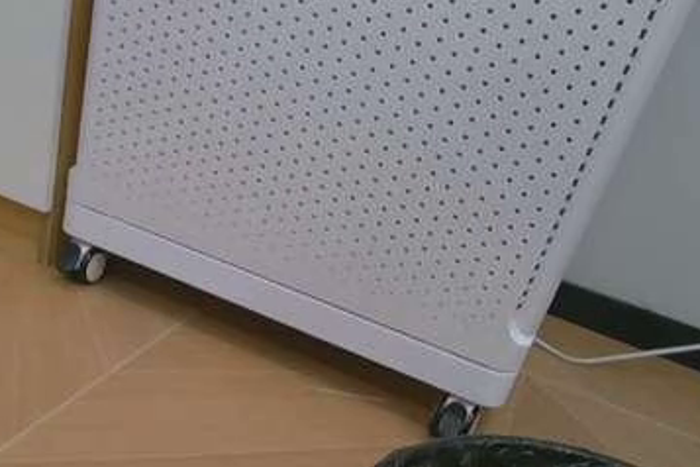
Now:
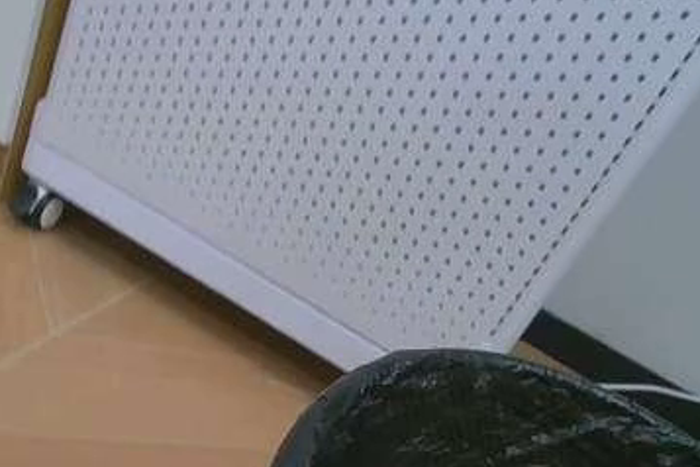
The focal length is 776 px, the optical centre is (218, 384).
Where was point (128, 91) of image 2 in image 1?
[147, 144]
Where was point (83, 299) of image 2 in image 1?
[133, 338]
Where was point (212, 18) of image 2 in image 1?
[211, 65]
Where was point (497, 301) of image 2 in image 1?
[517, 275]
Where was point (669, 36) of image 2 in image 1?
[629, 2]
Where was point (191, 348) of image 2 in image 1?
[238, 368]
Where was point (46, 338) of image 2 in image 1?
[103, 376]
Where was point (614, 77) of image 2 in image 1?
[586, 48]
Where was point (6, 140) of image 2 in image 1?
[47, 208]
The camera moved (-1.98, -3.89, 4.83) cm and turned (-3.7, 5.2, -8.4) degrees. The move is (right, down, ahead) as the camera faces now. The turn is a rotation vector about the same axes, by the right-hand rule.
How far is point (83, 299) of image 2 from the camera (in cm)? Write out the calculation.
Match in image 1: (133, 338)
Lens distortion: small
Without the rotation = (133, 338) rotated by (3.7, -5.2, 8.4) degrees = (72, 269)
Parallax in y = 269 - 299 = -30 px
Pixels from centre = 269 - 384 = -115 px
Depth = (focal length * move down - pixels from centre * move ahead) / parallax = (776 * (-3.89) - (-115) * 4.83) / (-30) = (-3018.64 - (-555.45)) / (-30) = -2463.19 / (-30) = 82.1 cm
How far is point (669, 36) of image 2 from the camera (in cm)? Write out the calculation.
Match in image 1: (629, 2)
Lens distortion: too large to triangulate
Estimated depth ~ 56.7 cm
